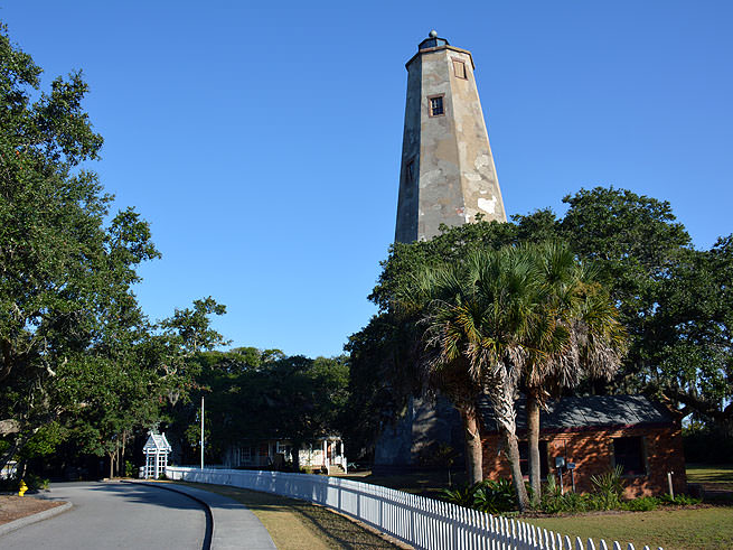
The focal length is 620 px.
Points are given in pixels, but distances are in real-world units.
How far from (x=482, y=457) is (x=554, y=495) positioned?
4542 mm

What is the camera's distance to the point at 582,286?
15.7 meters

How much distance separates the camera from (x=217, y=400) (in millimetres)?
47831

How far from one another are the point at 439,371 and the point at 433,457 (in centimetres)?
1610

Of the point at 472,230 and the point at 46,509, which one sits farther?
the point at 472,230

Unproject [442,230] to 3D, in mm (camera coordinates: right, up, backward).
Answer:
(3619, 2130, -29652)

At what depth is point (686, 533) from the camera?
12.7 meters

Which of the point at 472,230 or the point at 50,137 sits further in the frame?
the point at 472,230

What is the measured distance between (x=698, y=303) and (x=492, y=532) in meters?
13.3

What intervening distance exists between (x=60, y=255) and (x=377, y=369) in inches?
551

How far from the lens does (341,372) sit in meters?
52.4

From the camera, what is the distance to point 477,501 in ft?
52.1

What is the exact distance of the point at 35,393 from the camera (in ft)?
67.2

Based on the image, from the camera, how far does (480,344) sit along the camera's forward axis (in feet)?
48.7

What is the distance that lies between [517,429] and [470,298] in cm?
831

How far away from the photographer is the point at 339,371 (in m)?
52.5

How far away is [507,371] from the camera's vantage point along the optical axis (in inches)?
619

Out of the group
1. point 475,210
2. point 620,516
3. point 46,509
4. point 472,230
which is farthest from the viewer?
point 475,210

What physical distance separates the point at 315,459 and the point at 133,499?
108ft

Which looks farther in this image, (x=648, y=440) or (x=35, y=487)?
(x=35, y=487)

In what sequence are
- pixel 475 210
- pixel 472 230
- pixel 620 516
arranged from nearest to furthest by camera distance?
pixel 620 516 → pixel 472 230 → pixel 475 210

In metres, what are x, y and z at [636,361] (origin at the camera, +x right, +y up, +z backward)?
(9.04, -2.89, -21.00)

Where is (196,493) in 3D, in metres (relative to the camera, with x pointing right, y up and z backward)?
(-7.07, -9.07, -25.77)
